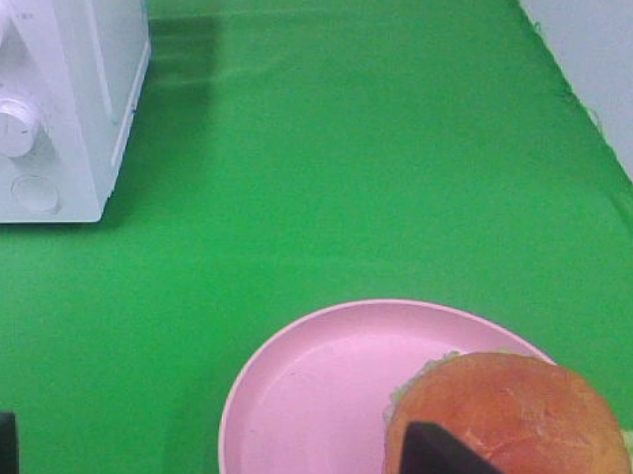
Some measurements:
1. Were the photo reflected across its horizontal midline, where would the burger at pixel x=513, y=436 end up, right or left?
Right
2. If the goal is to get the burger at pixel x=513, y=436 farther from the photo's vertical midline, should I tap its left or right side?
Left
